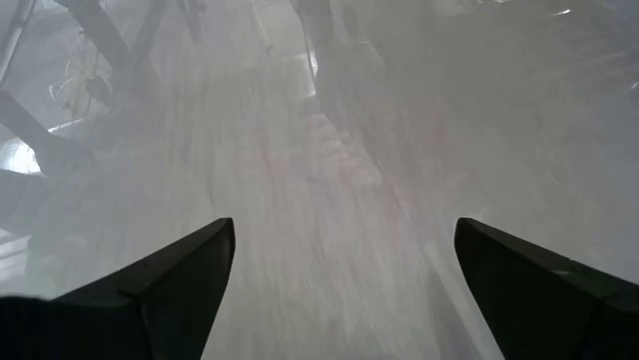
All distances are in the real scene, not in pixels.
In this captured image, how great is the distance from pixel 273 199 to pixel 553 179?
0.130 meters

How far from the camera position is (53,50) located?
247 millimetres

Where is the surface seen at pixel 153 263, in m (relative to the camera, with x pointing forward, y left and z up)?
(0.071, 0.036, -0.018)

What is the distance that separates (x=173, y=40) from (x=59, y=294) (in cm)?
18.1

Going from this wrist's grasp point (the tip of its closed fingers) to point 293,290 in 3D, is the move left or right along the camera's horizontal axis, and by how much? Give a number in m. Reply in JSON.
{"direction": "left", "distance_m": 0.021}

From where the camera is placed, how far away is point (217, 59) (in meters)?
0.220

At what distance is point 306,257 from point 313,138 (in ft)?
0.214

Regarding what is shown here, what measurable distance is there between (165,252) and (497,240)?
86 millimetres

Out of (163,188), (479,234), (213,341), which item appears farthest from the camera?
(163,188)

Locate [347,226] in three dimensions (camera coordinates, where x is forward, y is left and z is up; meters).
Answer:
(0.145, -0.013, -0.021)

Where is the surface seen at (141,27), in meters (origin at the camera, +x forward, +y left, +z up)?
(0.252, 0.139, 0.119)

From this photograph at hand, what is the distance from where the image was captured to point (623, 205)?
0.137 meters

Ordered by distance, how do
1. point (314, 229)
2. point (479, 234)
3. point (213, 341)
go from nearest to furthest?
point (479, 234)
point (213, 341)
point (314, 229)

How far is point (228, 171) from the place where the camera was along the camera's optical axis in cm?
16.8

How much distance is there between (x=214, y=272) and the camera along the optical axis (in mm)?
87

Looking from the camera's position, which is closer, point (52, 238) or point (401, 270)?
point (401, 270)

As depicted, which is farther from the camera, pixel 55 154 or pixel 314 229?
pixel 55 154

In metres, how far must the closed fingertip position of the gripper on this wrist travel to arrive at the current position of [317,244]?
0.036

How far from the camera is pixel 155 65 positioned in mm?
224

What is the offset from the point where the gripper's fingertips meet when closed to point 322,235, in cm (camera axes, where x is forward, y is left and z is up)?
(3.4, 0.8, -0.6)

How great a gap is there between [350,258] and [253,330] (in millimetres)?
48

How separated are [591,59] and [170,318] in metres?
0.243

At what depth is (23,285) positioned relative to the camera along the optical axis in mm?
145

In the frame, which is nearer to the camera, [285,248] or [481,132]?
[285,248]

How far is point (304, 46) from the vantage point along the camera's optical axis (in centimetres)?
21.8

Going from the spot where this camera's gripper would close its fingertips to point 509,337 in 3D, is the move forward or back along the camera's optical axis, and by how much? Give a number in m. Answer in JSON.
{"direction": "back", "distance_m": 0.025}

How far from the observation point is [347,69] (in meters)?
0.201
